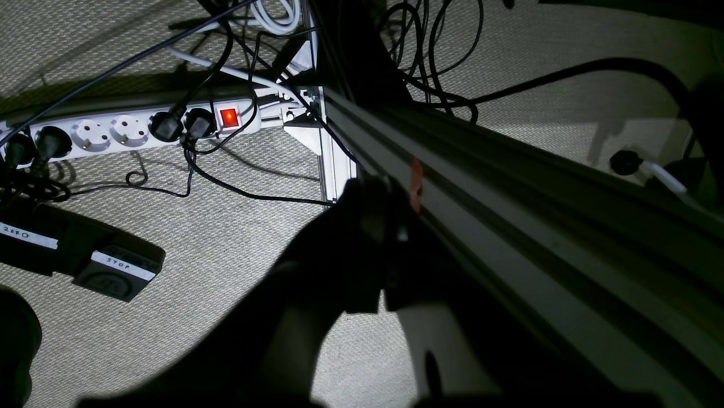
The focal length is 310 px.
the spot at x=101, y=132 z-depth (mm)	446
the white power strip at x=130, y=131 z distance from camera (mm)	455
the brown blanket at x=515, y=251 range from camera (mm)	Not in the image.
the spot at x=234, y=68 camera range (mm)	472
